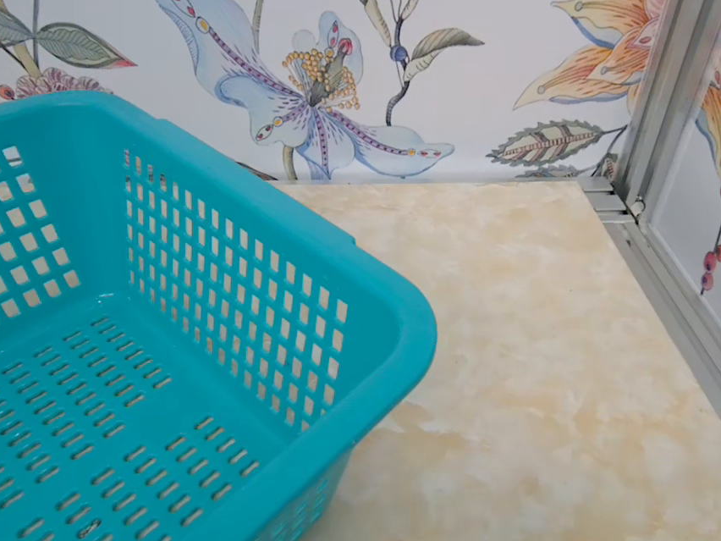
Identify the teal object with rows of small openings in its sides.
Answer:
It is a plastic basket.
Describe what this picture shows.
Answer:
An empty teal plastic basket sits on a cream, marbled surface in front of white panels printed with colourful flowers and leaves, with a metal frame at the right.
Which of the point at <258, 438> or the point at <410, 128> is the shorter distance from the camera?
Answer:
The point at <258, 438> is closer to the camera.
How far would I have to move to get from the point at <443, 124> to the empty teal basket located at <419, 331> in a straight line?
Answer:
Roughly 0.327m.
